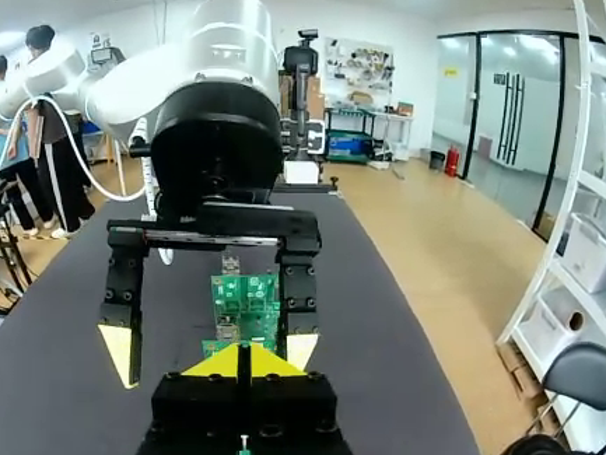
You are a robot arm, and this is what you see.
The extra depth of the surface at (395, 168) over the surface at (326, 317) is 343 centimeters.
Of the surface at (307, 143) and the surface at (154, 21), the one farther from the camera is the surface at (154, 21).
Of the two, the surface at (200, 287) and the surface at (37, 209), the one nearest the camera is the surface at (200, 287).
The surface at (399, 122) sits 416 centimeters from the camera.
